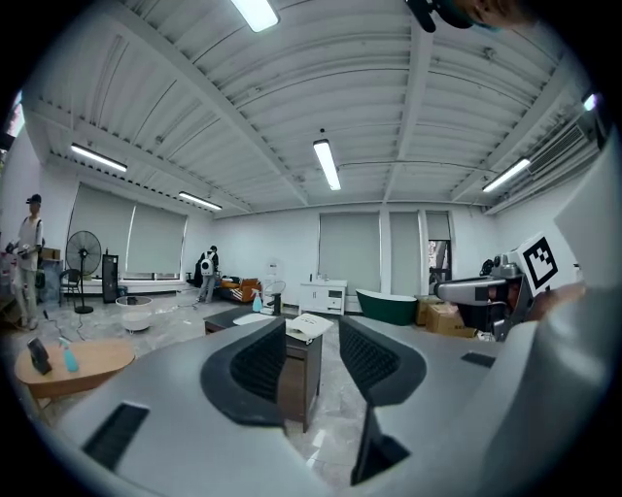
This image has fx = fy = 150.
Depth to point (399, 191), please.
2.930 meters.
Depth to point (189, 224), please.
4.019 meters.
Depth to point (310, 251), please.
3.659 meters.
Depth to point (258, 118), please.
1.372 meters.
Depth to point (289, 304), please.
3.613 meters.
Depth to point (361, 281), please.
3.318 meters.
